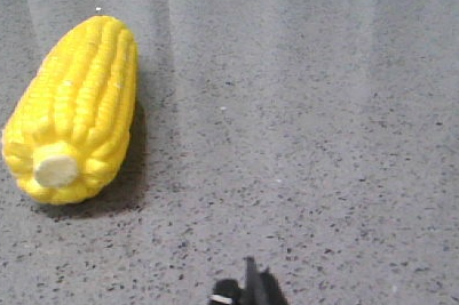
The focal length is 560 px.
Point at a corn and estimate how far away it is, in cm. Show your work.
Pixel: (66, 128)
Opposite edges: (30, 83), (129, 139)
Span in pixels = sqrt((129 - 30)**2 + (139 - 83)**2) = 114 px
Physical span ~ 4.9 cm
Depth = focal length * physical span / span in pixels = 560 * 4.9 / 114 = 24.1 cm
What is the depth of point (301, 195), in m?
0.250
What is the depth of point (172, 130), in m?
0.303
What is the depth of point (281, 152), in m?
0.281
